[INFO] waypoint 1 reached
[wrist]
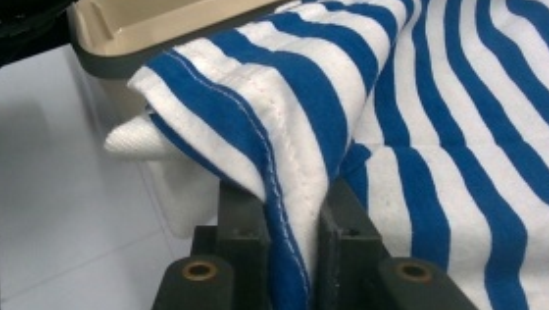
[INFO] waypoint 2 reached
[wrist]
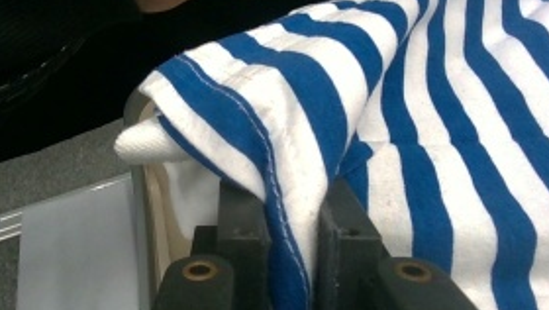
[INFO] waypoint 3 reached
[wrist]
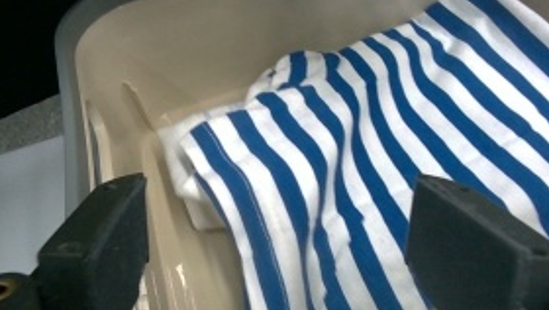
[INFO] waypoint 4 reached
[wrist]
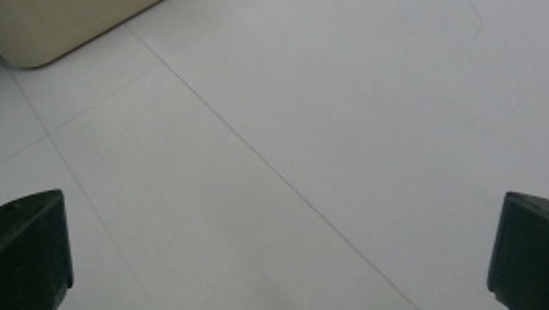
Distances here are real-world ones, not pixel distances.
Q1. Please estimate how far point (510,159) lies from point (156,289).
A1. Close to 7.5 in.

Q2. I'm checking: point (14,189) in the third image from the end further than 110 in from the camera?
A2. no

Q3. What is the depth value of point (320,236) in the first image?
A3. Around 3.4 in.

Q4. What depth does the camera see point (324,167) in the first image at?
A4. Approximately 3.8 in.

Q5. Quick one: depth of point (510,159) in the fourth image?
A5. Roughly 8.9 in.

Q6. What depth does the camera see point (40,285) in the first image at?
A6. Depth: 9.7 in.

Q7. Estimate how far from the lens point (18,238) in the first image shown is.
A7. Point (18,238) in the first image shown sits about 10.6 in away.

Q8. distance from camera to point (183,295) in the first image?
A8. 2.4 in or so.

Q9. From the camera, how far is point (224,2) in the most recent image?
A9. Estimated at 13.0 in.

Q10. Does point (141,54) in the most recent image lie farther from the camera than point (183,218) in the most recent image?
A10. yes

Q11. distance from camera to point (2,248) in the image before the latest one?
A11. Roughly 8.6 in from the viewpoint.

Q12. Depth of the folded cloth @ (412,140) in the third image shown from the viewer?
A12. Roughly 8.5 in from the viewpoint.

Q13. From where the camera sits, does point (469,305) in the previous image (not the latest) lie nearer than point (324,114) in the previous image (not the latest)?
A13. yes

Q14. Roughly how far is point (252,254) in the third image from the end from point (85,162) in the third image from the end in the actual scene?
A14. It comes to 50.9 in.

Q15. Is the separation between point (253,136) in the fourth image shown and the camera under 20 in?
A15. yes

